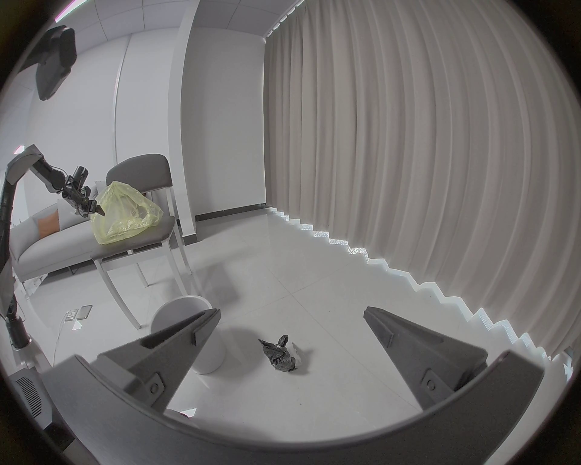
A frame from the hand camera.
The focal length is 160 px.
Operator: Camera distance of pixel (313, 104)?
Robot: 4.0 feet
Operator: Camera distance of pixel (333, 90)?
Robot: 3.4 feet
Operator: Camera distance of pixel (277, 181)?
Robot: 6.7 feet
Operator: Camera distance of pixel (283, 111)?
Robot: 5.2 feet
